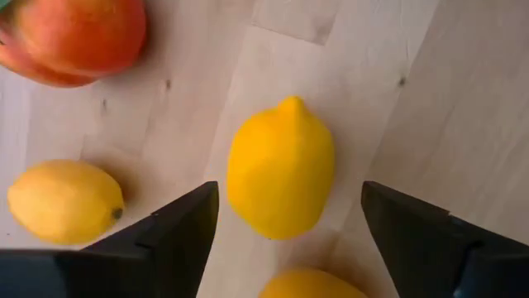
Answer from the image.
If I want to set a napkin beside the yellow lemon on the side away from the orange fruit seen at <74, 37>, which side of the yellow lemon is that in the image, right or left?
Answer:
Right.
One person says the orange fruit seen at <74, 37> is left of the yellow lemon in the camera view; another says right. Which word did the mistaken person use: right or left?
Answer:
Right.
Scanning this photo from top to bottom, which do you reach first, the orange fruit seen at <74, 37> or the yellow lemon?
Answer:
The orange fruit.
